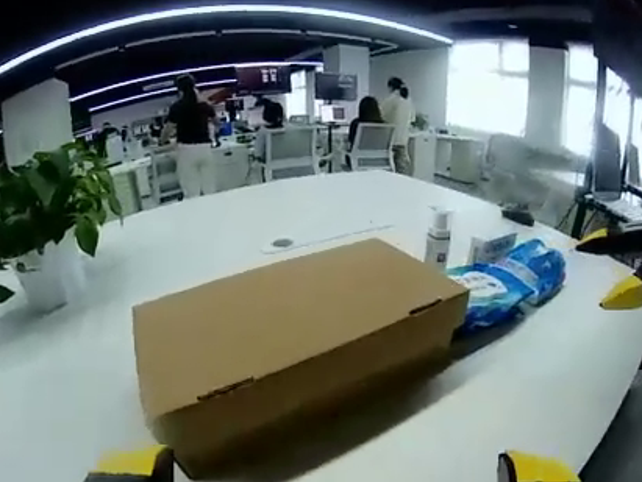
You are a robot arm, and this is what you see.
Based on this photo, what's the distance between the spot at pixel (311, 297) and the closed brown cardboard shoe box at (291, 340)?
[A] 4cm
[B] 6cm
B
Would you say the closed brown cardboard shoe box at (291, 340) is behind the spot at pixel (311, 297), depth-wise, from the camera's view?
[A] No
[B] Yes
A
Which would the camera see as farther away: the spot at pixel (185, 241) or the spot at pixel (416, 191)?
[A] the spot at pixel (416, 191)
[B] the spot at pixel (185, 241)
A
